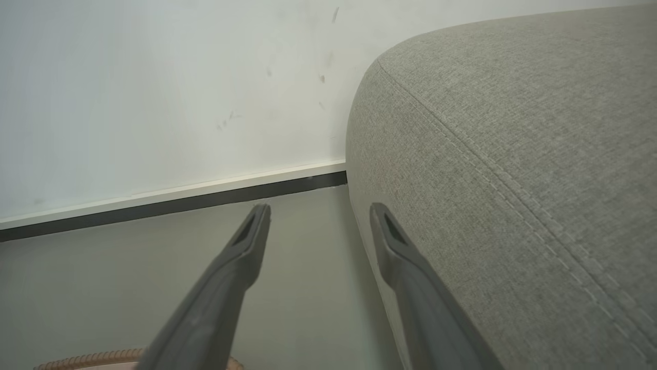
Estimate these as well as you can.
Question: Which one is closer up, point 258,289 or point 543,99? Tell me briefly.
Answer: The closer one is point 543,99.

Question: Can you see a grey sofa? True or false?
Answer: True.

Question: What distance is point 156,113 from the camera at? [meters] Roughly is fine. Tell me briefly.
Answer: Somewhere near 0.43 m.

